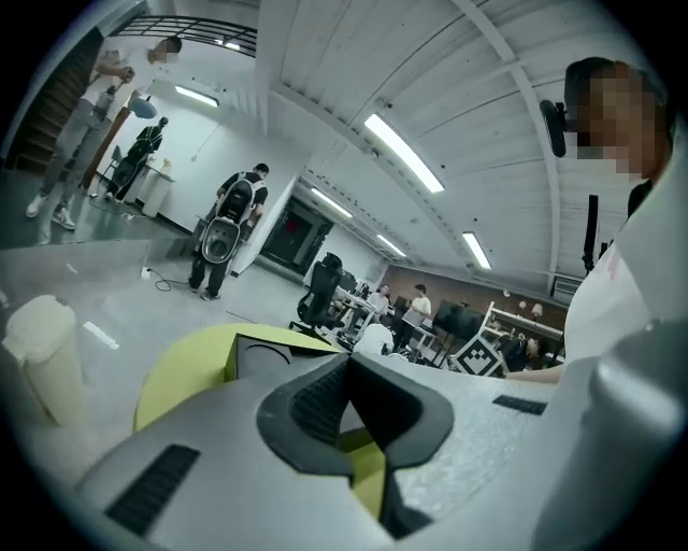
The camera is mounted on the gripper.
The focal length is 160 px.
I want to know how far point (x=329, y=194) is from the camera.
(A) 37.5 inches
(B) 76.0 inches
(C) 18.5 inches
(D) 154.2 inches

D

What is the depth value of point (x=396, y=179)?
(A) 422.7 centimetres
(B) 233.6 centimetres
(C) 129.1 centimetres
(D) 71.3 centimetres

B

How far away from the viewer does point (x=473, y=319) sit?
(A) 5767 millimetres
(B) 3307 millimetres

B

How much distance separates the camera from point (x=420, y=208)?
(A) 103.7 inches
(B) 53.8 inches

A

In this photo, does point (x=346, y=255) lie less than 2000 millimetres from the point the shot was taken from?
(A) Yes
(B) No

B

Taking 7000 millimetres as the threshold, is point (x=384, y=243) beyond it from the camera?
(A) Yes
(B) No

B

